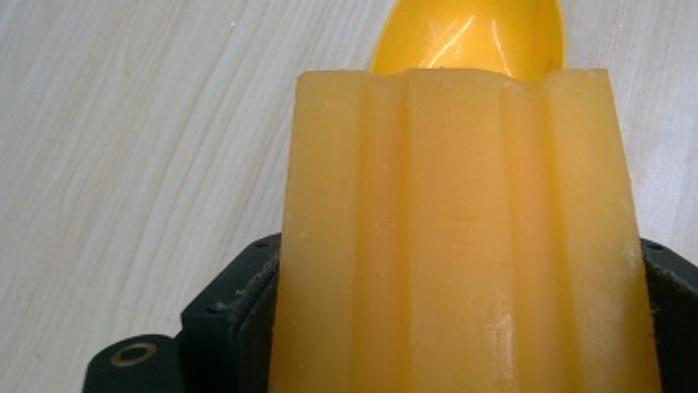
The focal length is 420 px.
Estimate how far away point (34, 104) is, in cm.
25.4
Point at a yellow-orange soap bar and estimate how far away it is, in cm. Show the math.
Pixel: (464, 354)
Endpoints: (282, 267), (642, 267)
Apparent size = 642 - 282 = 360 px
Physical size ≈ 6.7 cm
Depth = focal length · physical size / apparent size = 420 · 6.7 / 360 = 7.8 cm
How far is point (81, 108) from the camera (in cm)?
25.1
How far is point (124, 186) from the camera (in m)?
0.237
